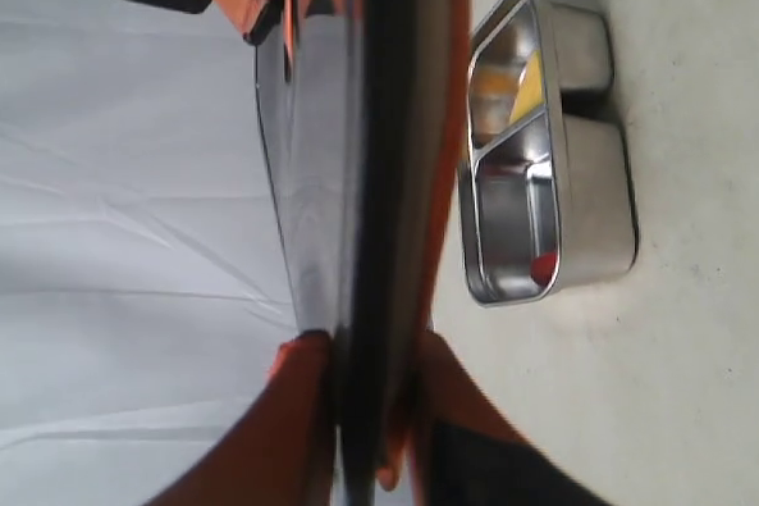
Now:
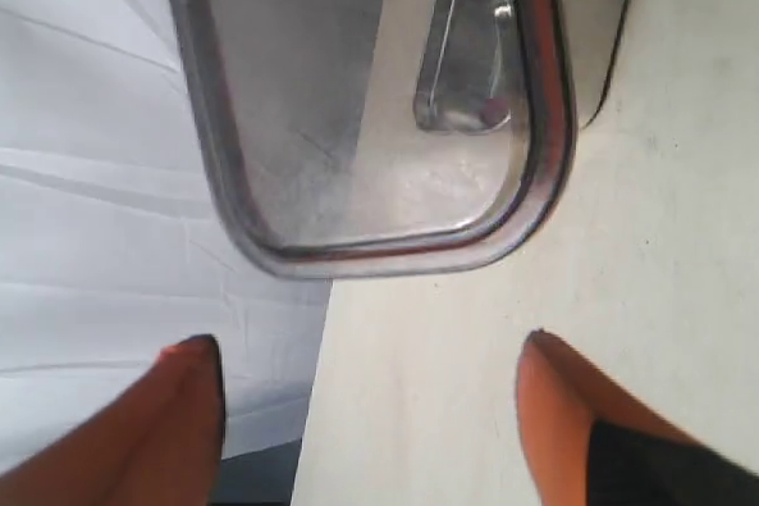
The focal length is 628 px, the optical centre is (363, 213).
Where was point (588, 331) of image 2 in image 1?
[708, 477]
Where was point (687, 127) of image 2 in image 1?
[723, 251]
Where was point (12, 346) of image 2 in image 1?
out of view
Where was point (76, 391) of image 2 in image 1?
out of view
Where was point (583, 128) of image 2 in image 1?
[628, 271]
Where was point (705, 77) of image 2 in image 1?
[720, 202]
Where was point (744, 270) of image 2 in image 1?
out of view
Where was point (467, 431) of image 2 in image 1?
out of view
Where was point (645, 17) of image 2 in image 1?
[647, 158]
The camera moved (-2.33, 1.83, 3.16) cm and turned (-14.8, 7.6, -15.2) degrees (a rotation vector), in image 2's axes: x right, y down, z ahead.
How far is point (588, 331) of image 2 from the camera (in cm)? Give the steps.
In image 1: (708, 477)
Lens distortion: small
With the camera's turn undone = (708, 477) rotated by (14.8, -7.6, 15.2) degrees = (535, 353)
Shift in x = 535 - 588 = -53 px
Pixels from centre = 535 - 363 = 172 px
Depth = (focal length * move right - pixels from centre * move ahead) / shift = (628 * (-2.33) - 172 * 3.16) / (-53) = (-1463.24 - 543.52) / (-53) = -2006.76 / (-53) = 37.9 cm
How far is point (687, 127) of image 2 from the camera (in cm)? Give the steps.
In image 1: (723, 251)
Lens distortion: small
With the camera's turn undone = (723, 251) rotated by (14.8, -7.6, 15.2) degrees = (620, 169)
Shift in x = 620 - 687 = -67 px
Pixels from centre = 620 - 363 = 257 px
Depth = (focal length * move right - pixels from centre * move ahead) / shift = (628 * (-2.33) - 257 * 3.16) / (-67) = (-1463.24 - 812.12) / (-67) = -2275.36 / (-67) = 34.0 cm
